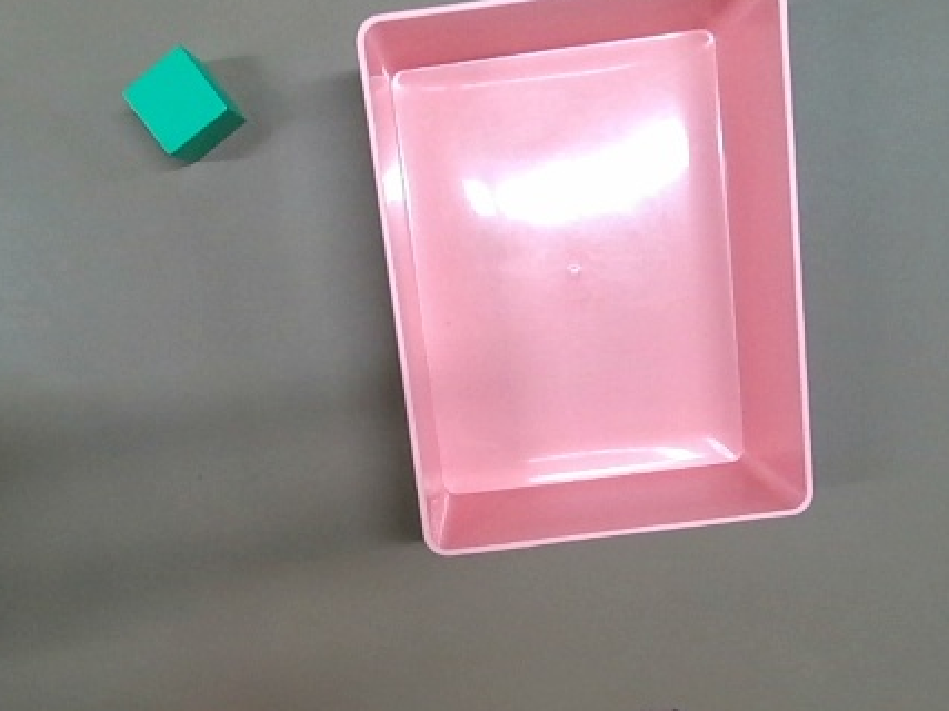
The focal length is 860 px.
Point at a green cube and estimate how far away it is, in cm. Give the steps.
Position in the image: (185, 109)
Opposite edges: (150, 132), (214, 81)
Apparent span = √((214 − 150)² + (132 − 81)²) = 82 px
Actual span ≈ 5.2 cm
Depth = focal length × actual span / apparent span = 860 × 5.2 / 82 = 54.5 cm
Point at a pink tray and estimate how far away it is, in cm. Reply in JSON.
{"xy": [585, 154], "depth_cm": 58.1}
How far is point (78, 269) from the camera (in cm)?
60.6
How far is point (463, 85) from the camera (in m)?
0.57
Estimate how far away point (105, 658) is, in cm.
66.1
